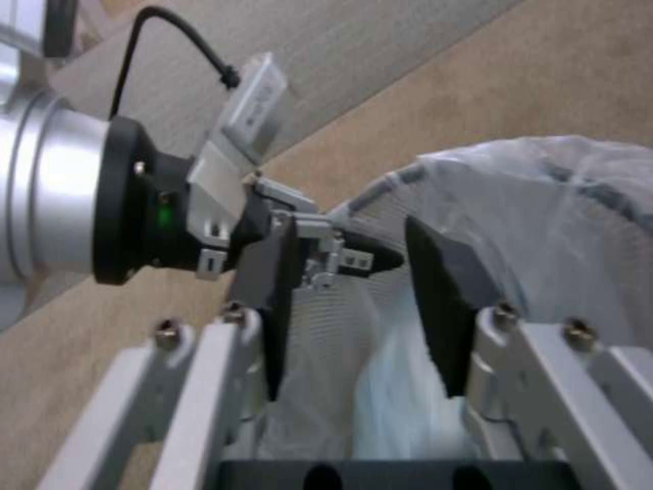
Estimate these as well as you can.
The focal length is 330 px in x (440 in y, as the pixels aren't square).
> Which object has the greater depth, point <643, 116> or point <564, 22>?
point <564, 22>
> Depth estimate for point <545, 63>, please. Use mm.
695
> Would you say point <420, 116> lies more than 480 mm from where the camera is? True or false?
true
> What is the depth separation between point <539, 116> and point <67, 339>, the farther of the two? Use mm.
140
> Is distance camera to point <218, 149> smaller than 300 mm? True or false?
true
